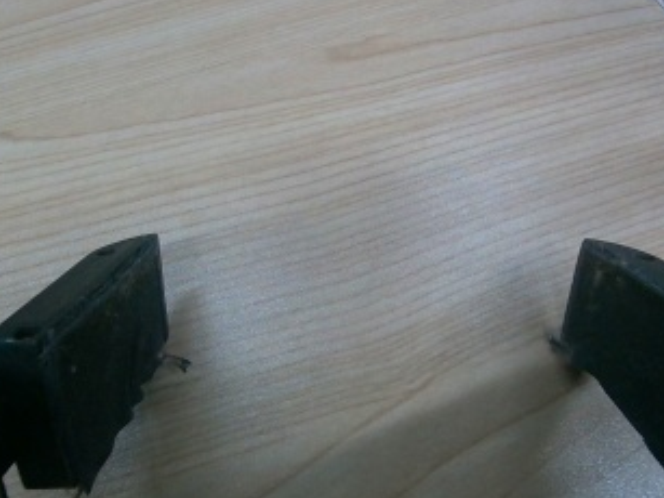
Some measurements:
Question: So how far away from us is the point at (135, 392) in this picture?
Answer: 3.0 inches

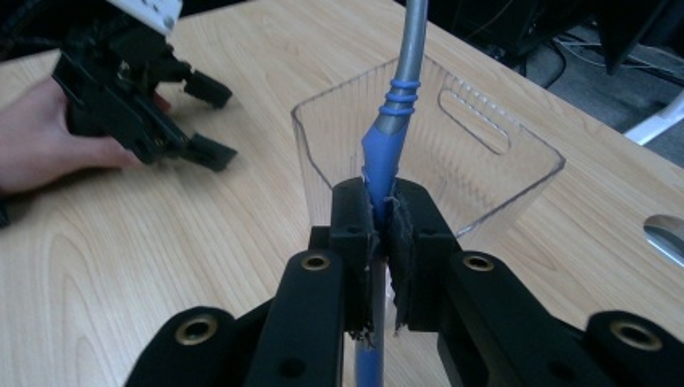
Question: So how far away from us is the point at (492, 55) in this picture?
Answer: 57.9 inches

